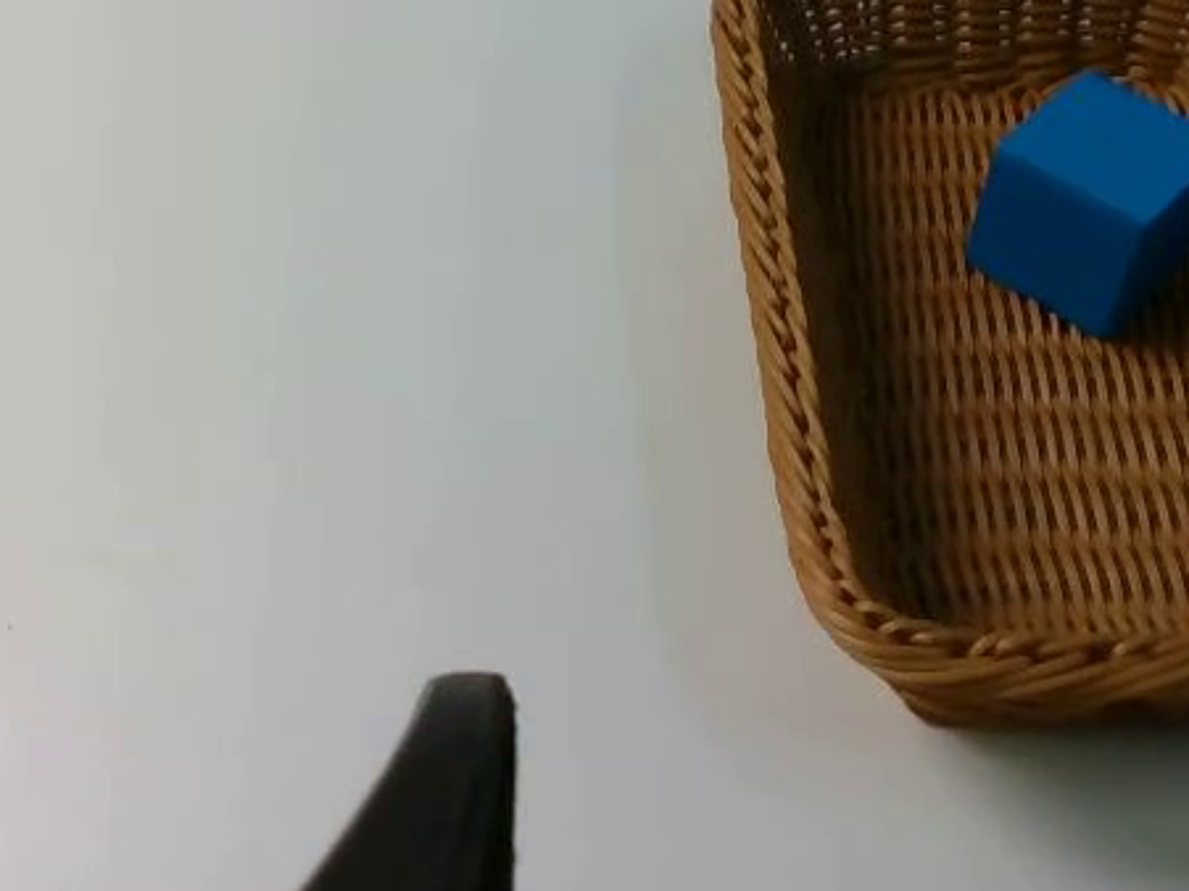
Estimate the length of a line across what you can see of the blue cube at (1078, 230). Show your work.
Actual span ≈ 6.9 cm
Opposite edges: (1043, 303), (1143, 97)
Span in the image = √((1143 - 1043)² + (303 - 97)²) = 229 px
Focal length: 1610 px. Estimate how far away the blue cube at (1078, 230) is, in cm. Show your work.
Depth = focal length · actual span / span in the image = 1610 · 6.9 / 229 = 48.5 cm
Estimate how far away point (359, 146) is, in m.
0.594
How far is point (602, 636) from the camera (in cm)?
45.5
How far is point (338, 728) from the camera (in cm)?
43.9
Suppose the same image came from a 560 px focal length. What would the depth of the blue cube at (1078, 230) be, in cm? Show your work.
Depth = focal length · actual span / span in the image = 560 · 6.9 / 229 = 16.9 cm
